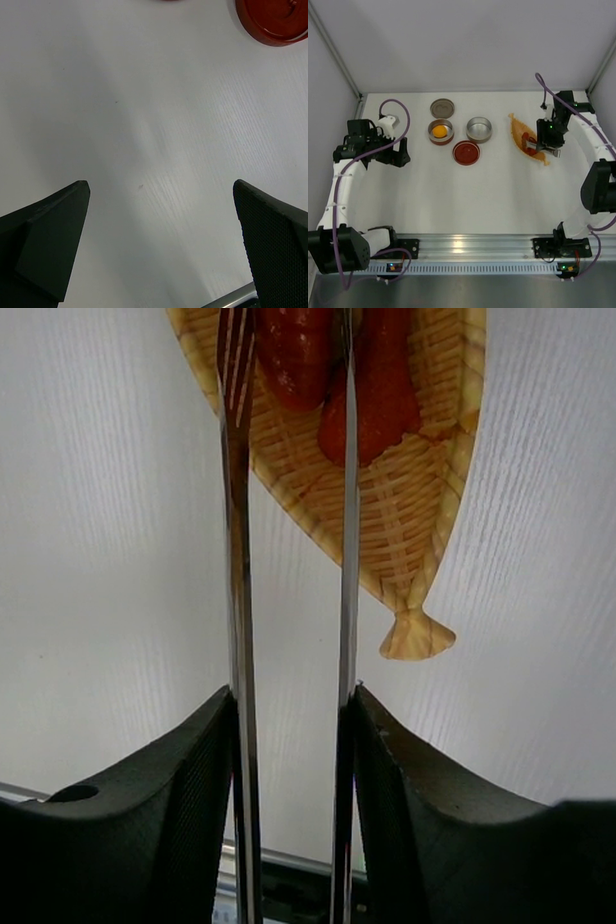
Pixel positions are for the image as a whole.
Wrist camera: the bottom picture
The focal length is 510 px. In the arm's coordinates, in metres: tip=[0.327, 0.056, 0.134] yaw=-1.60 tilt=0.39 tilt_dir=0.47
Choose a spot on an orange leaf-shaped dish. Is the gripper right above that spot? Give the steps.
Orange leaf-shaped dish: pixel (408, 500)
Where the gripper would land: (339, 541)
Error right in the picture ≈ 0.029 m
Error up in the picture ≈ 0.031 m
Picture right, in the arm's axes = (cos(yaw), sin(yaw)) = (cos(-1.60), sin(-1.60)) = (-0.029, -1.000)
Picture up, in the arm's axes = (-sin(yaw), cos(yaw)) = (1.000, -0.029)
Move = error right · picture right + error up · picture up = 0.029 · (-0.029, -1.000) + 0.031 · (1.000, -0.029) = (0.030, -0.030) m
Goal = tip + move = (0.327, 0.056) + (0.030, -0.030) = (0.357, 0.026) m
Distance to move = √(0.030² + (-0.030)²) = 0.042 m
Lined up (within 0.02 m)? 0.042 ≥ 0.02, so no
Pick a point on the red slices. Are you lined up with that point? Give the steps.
Red slices: pixel (383, 398)
Where the gripper would land: (339, 541)
Error right in the picture ≈ 0.016 m
Error up in the picture ≈ 0.070 m
Picture right, in the arm's axes = (cos(yaw), sin(yaw)) = (cos(-1.60), sin(-1.60)) = (-0.029, -1.000)
Picture up, in the arm's axes = (-sin(yaw), cos(yaw)) = (1.000, -0.029)
Move = error right · picture right + error up · picture up = 0.016 · (-0.029, -1.000) + 0.070 · (1.000, -0.029) = (0.070, -0.018) m
Goal = tip + move = (0.327, 0.056) + (0.070, -0.018) = (0.397, 0.038) m
Distance to move = √(0.070² + (-0.018)²) = 0.072 m
Lined up (within 0.02 m)? 0.072 ≥ 0.02, so no
